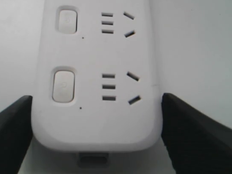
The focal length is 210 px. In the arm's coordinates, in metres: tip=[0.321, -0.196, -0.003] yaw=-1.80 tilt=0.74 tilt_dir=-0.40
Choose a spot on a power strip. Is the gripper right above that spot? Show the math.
Power strip: pixel (95, 54)
Spot straight below the gripper: (98, 118)
Offset right in the picture ~ -0.004 m
Offset up in the picture ~ 0.033 m
Picture right, in the arm's axes = (cos(yaw), sin(yaw)) = (cos(-1.80), sin(-1.80)) = (-0.227, -0.974)
Picture up, in the arm's axes = (-sin(yaw), cos(yaw)) = (0.974, -0.227)
Move = offset right * picture right + offset up * picture up = -0.004 * (-0.227, -0.974) + 0.033 * (0.974, -0.227) = (0.033, -0.004) m
Goal = tip + move = (0.321, -0.196) + (0.033, -0.004) = (0.354, -0.200) m
Distance to move = sqrt(0.033**2 + (-0.004)**2) = 0.033 m
Lined up (within 0.02 m)? 0.033 >= 0.02, so no
